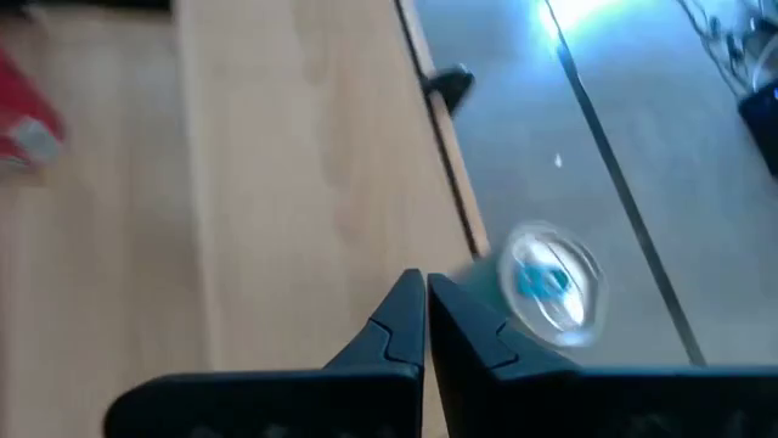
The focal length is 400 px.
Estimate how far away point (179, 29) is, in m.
0.313
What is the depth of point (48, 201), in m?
0.282
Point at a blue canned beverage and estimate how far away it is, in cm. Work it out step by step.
Position in the image: (539, 280)
Endpoints: (498, 247), (601, 323)
Span in the image = √((601 - 498)² + (323 - 247)²) = 128 px
Real span ≈ 5.4 cm
Distance = focal length × real span / span in the image = 400 × 5.4 / 128 = 16.9 cm
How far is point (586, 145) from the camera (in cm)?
170.7
